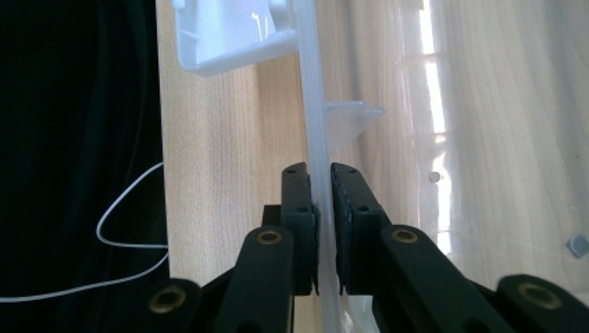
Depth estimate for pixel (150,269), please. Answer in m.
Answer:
0.213 metres
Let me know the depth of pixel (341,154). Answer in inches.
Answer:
6.9 inches
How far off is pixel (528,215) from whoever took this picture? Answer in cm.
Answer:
17.2 centimetres
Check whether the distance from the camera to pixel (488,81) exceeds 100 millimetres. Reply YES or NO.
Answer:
YES
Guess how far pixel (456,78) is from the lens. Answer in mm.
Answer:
178 millimetres
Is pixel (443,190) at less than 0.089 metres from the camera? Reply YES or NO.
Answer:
NO
